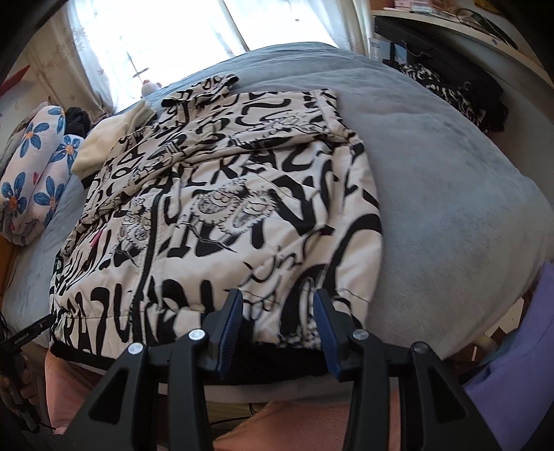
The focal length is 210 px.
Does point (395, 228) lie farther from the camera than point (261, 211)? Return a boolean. False
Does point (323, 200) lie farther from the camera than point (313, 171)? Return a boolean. False
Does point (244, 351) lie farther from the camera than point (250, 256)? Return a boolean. False
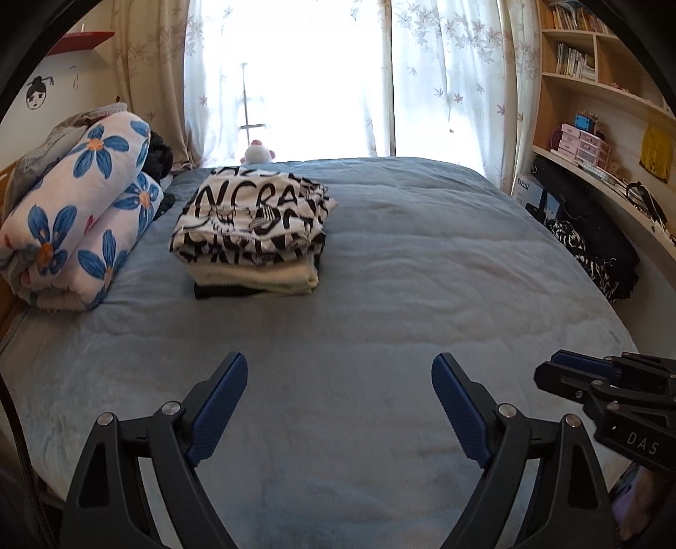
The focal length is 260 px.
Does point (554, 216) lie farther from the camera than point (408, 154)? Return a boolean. False
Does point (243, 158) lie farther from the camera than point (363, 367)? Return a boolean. True
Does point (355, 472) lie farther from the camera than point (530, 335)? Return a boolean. False
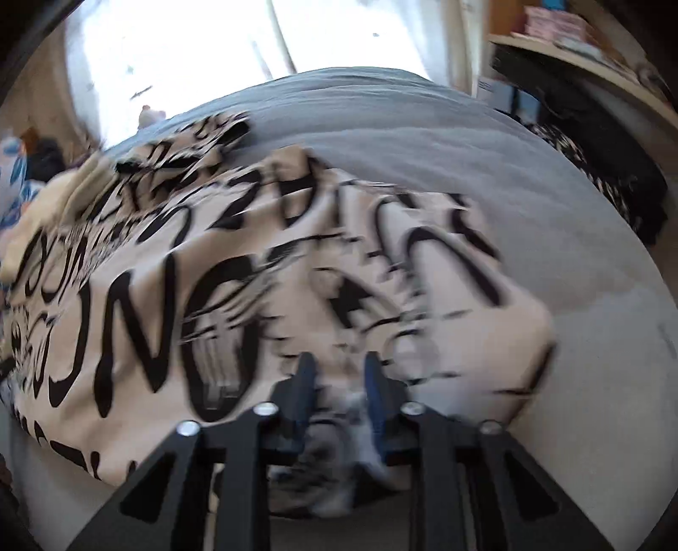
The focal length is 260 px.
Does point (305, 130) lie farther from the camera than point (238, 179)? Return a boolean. True
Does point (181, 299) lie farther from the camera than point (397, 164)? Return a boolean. False
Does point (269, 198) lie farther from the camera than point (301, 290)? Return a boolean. True
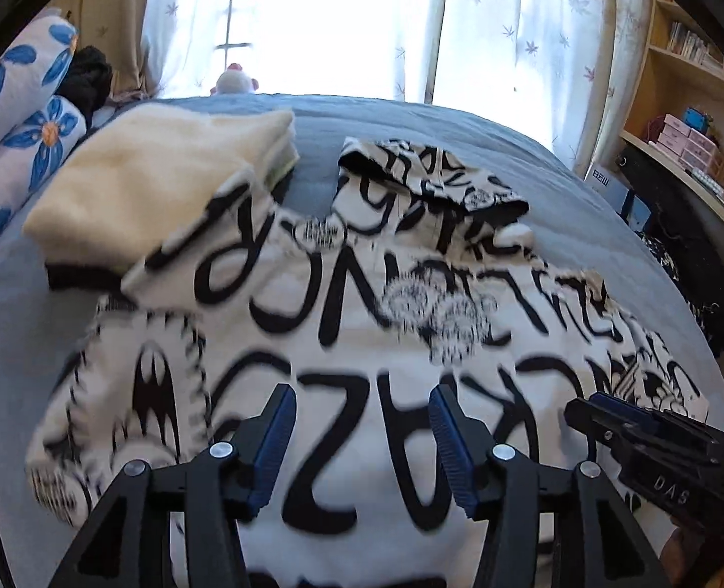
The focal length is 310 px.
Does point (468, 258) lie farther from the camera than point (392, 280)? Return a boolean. True
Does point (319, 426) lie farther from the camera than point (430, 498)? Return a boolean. True
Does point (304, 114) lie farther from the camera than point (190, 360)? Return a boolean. True
